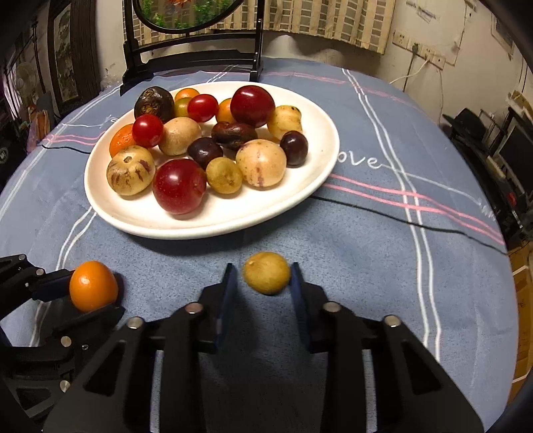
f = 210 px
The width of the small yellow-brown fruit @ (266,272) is 0.03m.
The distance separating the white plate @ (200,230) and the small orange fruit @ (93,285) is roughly 0.08m.
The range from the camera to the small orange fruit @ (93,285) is 0.09m.
